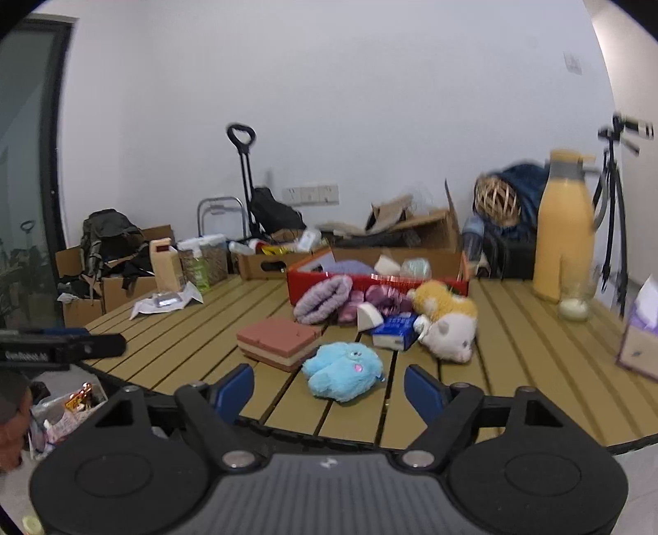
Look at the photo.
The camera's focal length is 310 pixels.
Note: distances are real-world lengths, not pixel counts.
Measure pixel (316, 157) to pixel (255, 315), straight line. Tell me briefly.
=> Roughly 94.4 cm.
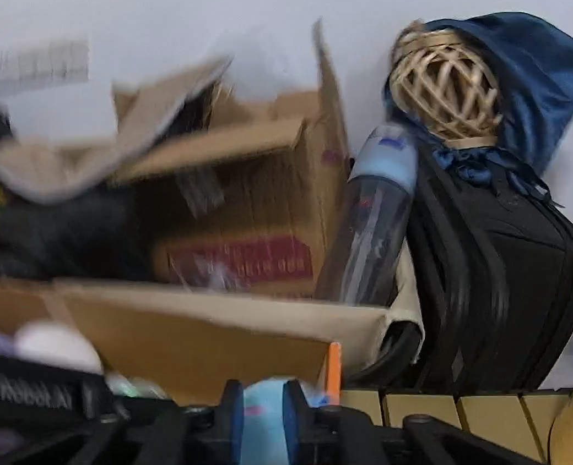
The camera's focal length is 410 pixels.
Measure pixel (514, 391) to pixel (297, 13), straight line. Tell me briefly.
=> Roughly 67.6 cm.
